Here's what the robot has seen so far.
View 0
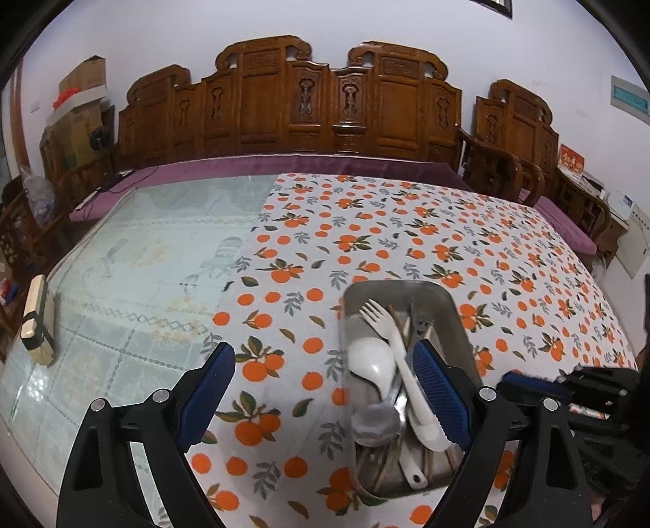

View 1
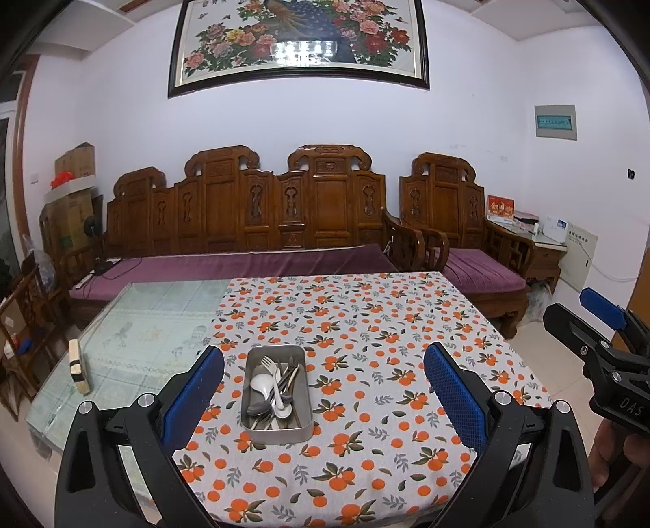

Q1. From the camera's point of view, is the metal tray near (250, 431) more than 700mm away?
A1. No

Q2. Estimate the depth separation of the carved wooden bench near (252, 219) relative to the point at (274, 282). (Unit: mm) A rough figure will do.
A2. The distance from the camera to the carved wooden bench near (252, 219) exceeds that to the point at (274, 282) by 599mm.

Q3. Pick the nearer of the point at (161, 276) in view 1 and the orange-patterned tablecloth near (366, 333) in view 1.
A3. Weighing the point at (161, 276) in view 1 against the orange-patterned tablecloth near (366, 333) in view 1 for camera distance, the nearer is the orange-patterned tablecloth near (366, 333) in view 1.

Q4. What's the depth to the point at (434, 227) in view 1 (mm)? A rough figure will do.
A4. The point at (434, 227) in view 1 is at a depth of 1571mm.

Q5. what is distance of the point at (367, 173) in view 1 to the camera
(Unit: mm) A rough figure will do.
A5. The depth of the point at (367, 173) in view 1 is 1471mm.

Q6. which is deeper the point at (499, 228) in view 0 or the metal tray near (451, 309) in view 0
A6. Between the point at (499, 228) in view 0 and the metal tray near (451, 309) in view 0, the one lying at greater depth is the point at (499, 228) in view 0.

